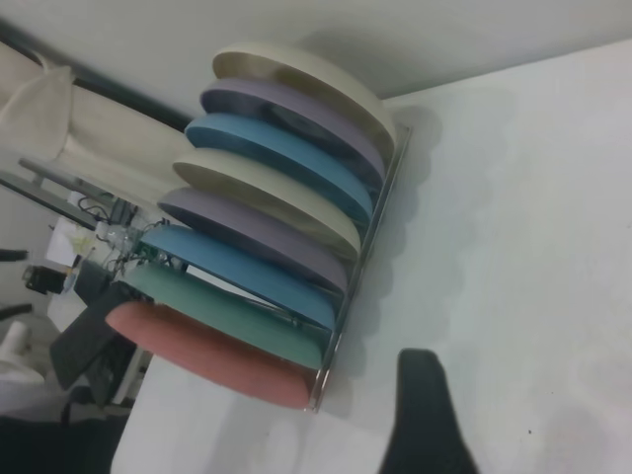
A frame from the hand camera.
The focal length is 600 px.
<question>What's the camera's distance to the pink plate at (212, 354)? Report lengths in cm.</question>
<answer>49.4 centimeters</answer>
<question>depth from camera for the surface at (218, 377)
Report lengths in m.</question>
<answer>0.496 meters</answer>
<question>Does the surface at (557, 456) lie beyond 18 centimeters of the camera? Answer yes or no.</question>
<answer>Yes</answer>
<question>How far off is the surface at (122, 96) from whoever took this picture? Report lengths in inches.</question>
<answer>38.4 inches</answer>
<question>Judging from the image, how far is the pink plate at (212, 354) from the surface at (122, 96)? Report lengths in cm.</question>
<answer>62.3 centimeters</answer>
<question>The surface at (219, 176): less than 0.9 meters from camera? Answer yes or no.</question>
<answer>Yes</answer>
